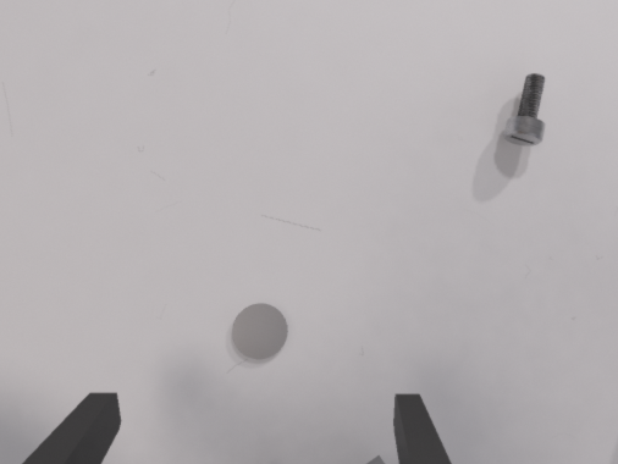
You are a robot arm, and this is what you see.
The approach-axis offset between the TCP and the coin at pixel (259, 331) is 4.3 centimetres.
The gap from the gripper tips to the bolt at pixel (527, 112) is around 15.1 centimetres.
